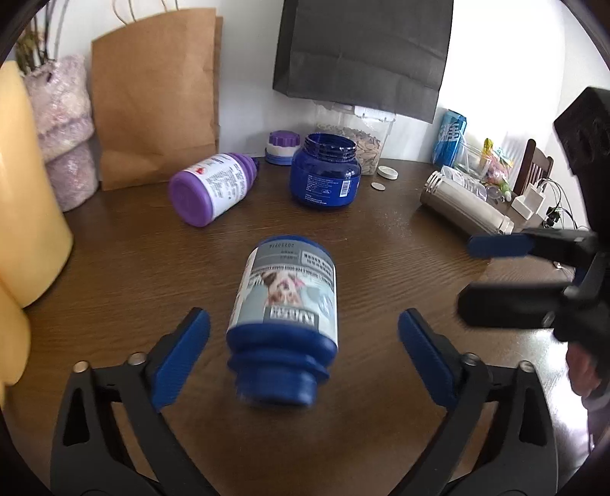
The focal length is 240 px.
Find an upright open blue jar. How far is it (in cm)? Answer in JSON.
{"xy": [325, 170], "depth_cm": 25.6}
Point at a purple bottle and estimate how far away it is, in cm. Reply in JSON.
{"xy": [213, 189], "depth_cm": 21.1}
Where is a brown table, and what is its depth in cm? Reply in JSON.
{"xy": [381, 275], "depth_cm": 21.5}
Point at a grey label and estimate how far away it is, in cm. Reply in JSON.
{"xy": [284, 317], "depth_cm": 10.6}
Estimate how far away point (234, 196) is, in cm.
24.0
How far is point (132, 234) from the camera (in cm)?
20.8
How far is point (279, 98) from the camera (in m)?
0.34
